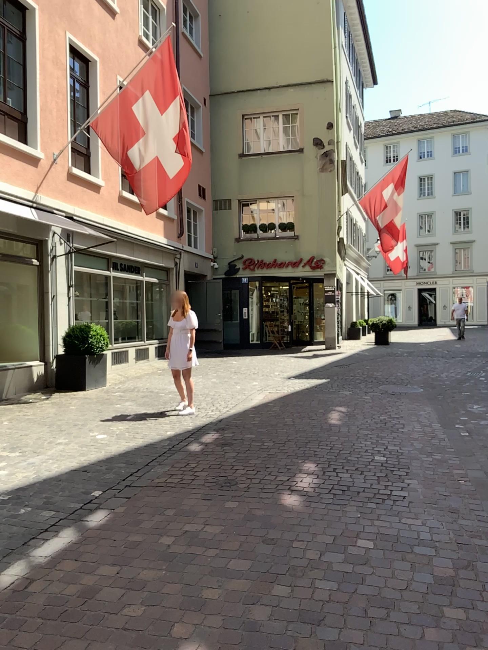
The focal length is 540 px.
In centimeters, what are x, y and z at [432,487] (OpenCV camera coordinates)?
(143, 125, 415)

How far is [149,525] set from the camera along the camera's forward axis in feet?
11.5

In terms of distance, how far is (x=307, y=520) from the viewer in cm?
351

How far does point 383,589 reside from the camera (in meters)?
2.68

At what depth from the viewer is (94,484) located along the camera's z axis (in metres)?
4.41

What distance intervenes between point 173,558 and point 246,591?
555 mm

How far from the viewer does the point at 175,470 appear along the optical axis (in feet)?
15.4

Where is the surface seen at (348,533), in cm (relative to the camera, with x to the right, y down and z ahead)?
(63, 128, 332)

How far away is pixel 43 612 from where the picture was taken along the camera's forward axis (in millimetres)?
2510

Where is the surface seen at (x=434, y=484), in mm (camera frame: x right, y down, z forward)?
(1464, 1251, 4207)

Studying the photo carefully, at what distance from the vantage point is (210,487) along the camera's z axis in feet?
13.7

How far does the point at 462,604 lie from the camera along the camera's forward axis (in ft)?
8.39

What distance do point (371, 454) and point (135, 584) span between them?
2.74 meters

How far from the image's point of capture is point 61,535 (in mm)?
3398
